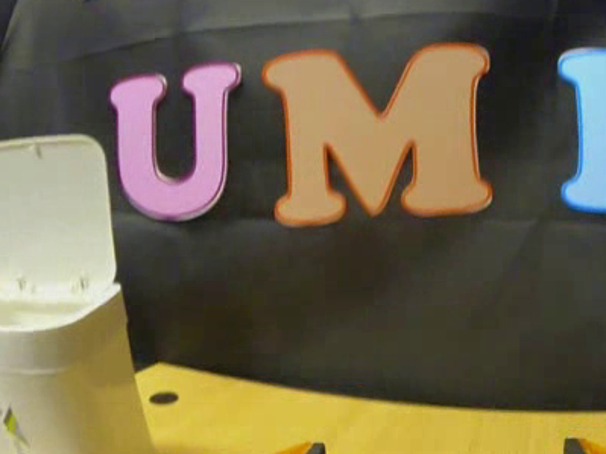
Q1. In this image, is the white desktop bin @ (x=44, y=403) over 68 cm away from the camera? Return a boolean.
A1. false

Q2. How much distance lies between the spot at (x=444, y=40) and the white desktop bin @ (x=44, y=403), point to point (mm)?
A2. 770 mm or so.

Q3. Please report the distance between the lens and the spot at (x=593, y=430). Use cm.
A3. It's roughly 56.8 cm from the lens.

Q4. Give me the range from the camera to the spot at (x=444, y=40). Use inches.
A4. 29.0 in.

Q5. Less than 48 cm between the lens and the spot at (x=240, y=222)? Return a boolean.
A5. false

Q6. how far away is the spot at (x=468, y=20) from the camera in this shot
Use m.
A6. Roughly 0.719 m from the viewpoint.

